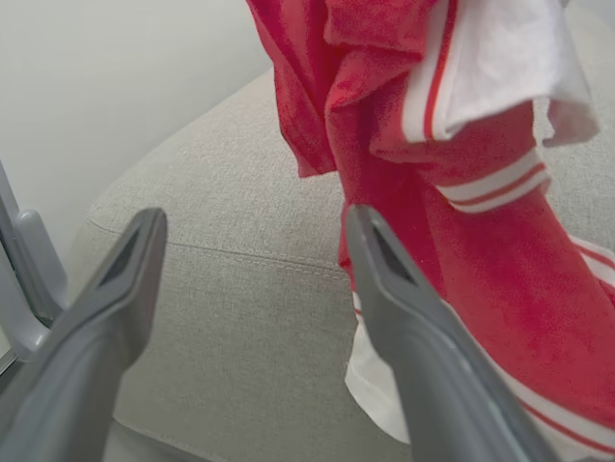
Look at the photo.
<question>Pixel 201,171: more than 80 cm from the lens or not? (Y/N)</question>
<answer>N</answer>
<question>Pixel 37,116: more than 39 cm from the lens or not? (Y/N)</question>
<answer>Y</answer>
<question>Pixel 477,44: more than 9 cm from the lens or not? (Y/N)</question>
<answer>Y</answer>
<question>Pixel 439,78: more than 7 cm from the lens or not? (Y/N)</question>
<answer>Y</answer>
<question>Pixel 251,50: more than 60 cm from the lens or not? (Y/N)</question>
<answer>Y</answer>
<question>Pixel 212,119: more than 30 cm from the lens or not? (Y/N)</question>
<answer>Y</answer>
